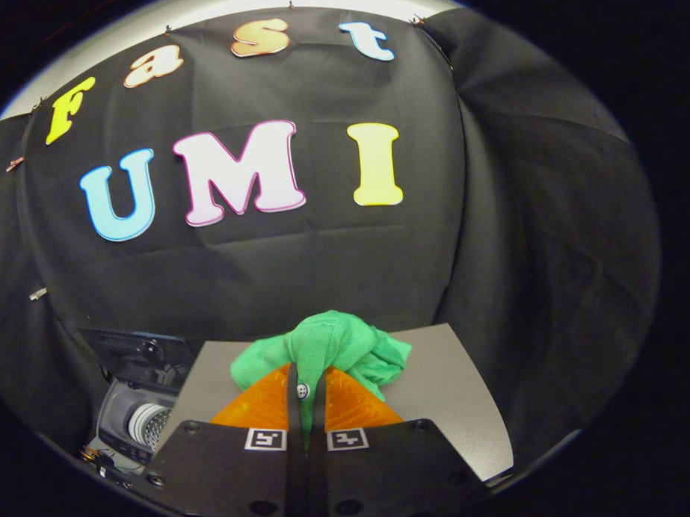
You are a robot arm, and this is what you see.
At what distance from the camera does the flat grey counter at (x=461, y=404) appear in centimeters? Return JSON.
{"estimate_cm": 21.5}
At what distance from the camera does the surface at (x=487, y=152) appear in centimeters? Return JSON.
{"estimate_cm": 63.0}
At what distance from the camera does the surface at (x=234, y=166) appear in centimeters? Return JSON.
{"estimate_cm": 60.2}
At what distance from the camera does the surface at (x=322, y=191) appear in centimeters? Return JSON.
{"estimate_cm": 70.2}
At what distance from the camera does the surface at (x=410, y=380) appear in centimeters? Return JSON.
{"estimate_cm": 26.0}
At what distance from the camera does the surface at (x=279, y=271) appear in centimeters? Return JSON.
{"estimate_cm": 75.5}
